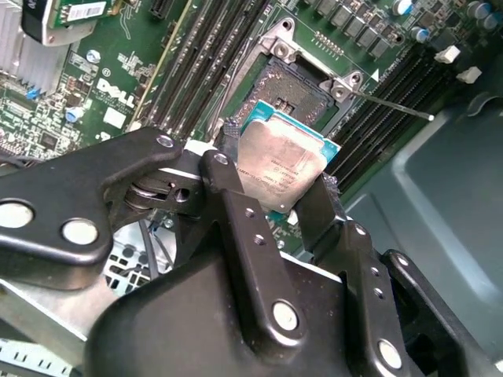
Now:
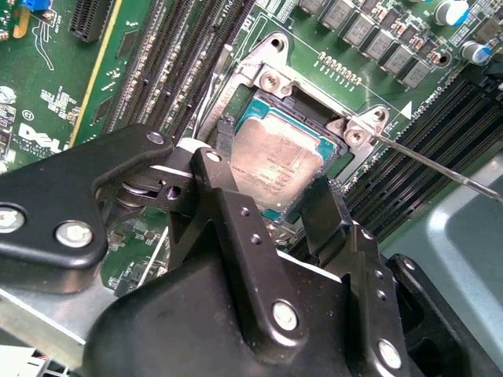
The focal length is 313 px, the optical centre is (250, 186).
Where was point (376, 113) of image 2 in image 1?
[354, 76]
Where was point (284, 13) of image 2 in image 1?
[292, 4]
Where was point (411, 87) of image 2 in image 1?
[377, 57]
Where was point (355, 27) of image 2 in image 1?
[339, 14]
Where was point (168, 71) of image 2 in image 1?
[211, 42]
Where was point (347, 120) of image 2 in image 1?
[334, 80]
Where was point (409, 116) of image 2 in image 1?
[377, 79]
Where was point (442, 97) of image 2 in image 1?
[400, 66]
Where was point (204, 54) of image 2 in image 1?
[237, 31]
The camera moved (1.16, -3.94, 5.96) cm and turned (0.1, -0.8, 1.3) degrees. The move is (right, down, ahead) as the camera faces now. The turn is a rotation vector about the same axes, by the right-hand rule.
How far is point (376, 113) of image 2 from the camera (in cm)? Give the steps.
Match in image 1: (354, 76)
Lens distortion: small
Corrected for the turn = (354, 76) rotated by (-0.1, 0.8, -1.3) degrees = (356, 74)
Parallax in y = 74 - 113 = -39 px
Pixels from centre = 74 - 186 = -112 px
Depth = (focal length * move down - pixels from centre * move ahead) / parallax = (313 * (-3.94) - (-112) * 5.96) / (-39) = (-1233.22 - (-667.52)) / (-39) = -565.7 / (-39) = 14.5 cm
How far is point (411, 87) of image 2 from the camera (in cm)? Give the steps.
Match in image 1: (377, 57)
Lens distortion: small
Corrected for the turn = (377, 57) rotated by (-0.1, 0.8, -1.3) degrees = (379, 54)
Parallax in y = 54 - 87 = -33 px
Pixels from centre = 54 - 186 = -132 px
Depth = (focal length * move down - pixels from centre * move ahead) / parallax = (313 * (-3.94) - (-132) * 5.96) / (-33) = (-1233.22 - (-786.72)) / (-33) = -446.5 / (-33) = 13.5 cm
